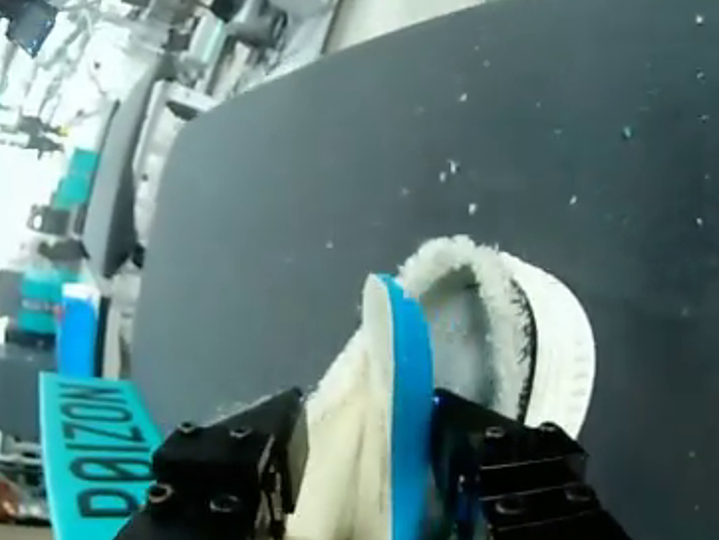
(1) how far is it the blue insole at <406, 415> to the spot at pixel <241, 237>
Give it in centimetres. A rough figure will do. Leave out the unit.
Solution: 28
(2) How far off is the blue insole at <406, 415> from whoever took this picture? Give it in centimetres. A rough figure will do. Leave out the unit.
Solution: 11
(3) Which one's nearer, the spot at pixel <151, 52> or the spot at pixel <42, 354>?
Solution: spot at pixel <42, 354>
(4) What's the range from the camera to the spot at pixel <257, 153>? Give it in centimetres. A rough figure will do. Leave out the unit.
Solution: 36
